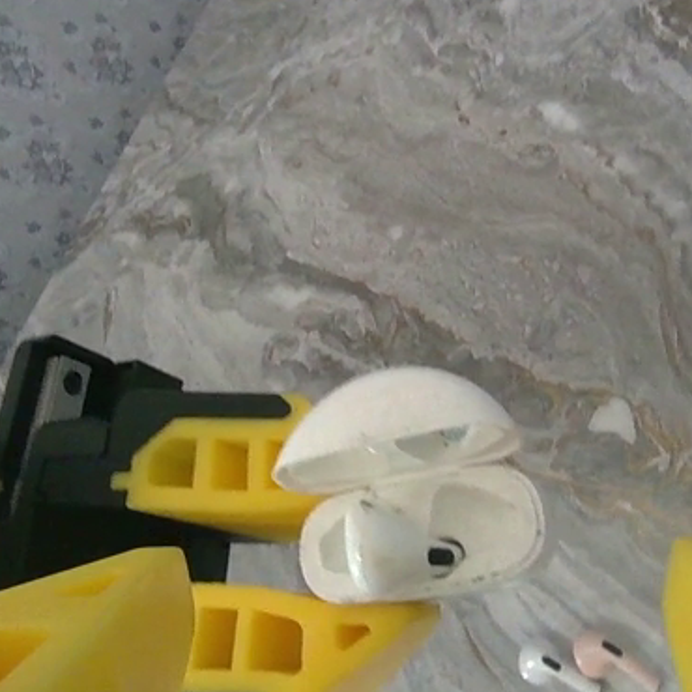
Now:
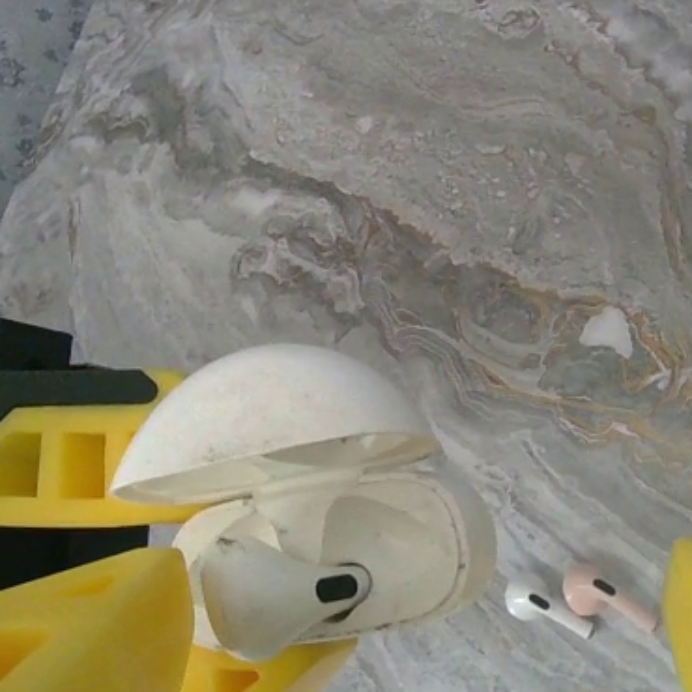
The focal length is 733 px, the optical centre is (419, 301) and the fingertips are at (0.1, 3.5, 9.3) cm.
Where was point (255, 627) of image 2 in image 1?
[386, 570]
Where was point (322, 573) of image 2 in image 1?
[430, 543]
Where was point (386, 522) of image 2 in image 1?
[477, 508]
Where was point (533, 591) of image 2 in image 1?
[545, 653]
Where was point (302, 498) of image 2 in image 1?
[413, 485]
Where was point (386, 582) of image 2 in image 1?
[476, 553]
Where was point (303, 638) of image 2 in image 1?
[416, 589]
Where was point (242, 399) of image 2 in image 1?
[386, 398]
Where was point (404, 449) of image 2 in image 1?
[496, 448]
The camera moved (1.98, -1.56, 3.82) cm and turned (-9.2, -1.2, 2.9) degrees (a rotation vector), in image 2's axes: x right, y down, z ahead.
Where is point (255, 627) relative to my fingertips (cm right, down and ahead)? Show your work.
In image 1: (386, 570)
Lens distortion: small
With the camera's turn undone = (386, 570) rotated by (9.2, 1.2, -2.9) degrees = (413, 444)
Disparity in y = 444 − 627 = -183 px
Pixels from centre = 444 − 301 = 143 px
Depth = (focal length × move down − pixels from centre × move ahead) / disparity = (733 × (-1.56) − 143 × 3.82) / (-183) = (-1143.48 − 546.26) / (-183) = -1689.74 / (-183) = 9.2 cm
Right of the camera = (x − centre x) × depth / focal length = (255 − 419) × 9.2 / 733 = -2.1 cm
Down from the camera = (y − centre y) × depth / focal length = (627 − 301) × 9.2 / 733 = 4.1 cm
Offset = (right, down, depth) − fingertips = (-2.1, 4.1, 9.2) − (0.1, 3.5, 9.3) = (-2.2, 0.6, -0.1) cm
If I closed now, would that point be between the fingertips? maybe
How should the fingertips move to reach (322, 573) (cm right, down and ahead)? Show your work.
In image 1: (430, 543)
Lens distortion: small
With the camera's turn undone = (430, 543) rotated by (9.2, 1.2, -2.9) degrees = (454, 417)
Disparity in y = 417 − 573 = -156 px
Pixels from centre = 417 − 301 = 116 px
Depth = (focal length × move down − pixels from centre × move ahead) / disparity = (733 × (-1.56) − 116 × 3.82) / (-156) = (-1143.48 − 443.12) / (-156) = -1586.6 / (-156) = 10.2 cm
Right of the camera = (x − centre x) × depth / focal length = (322 − 419) × 10.2 / 733 = -1.3 cm
Down from the camera = (y − centre y) × depth / focal length = (573 − 301) × 10.2 / 733 = 3.8 cm
Offset = (right, down, depth) − fingertips = (-1.3, 3.8, 10.2) − (0.1, 3.5, 9.3) = (-1.4, 0.3, 0.9) cm
If I closed now, would that point be between the fingertips? maybe
